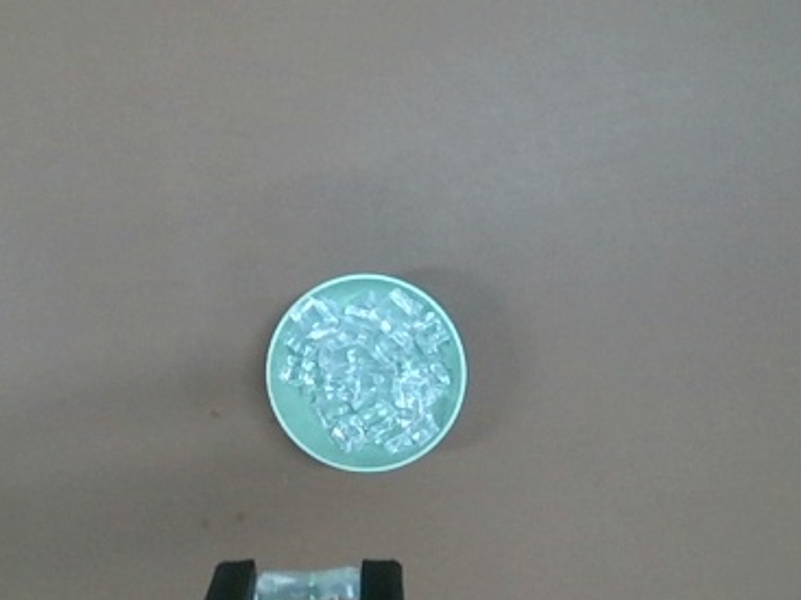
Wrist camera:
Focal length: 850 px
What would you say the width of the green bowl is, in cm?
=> 13.4 cm
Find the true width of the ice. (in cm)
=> 11.5 cm
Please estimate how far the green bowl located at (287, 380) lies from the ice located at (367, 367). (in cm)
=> 5.7 cm
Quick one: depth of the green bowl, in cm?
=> 58.4 cm
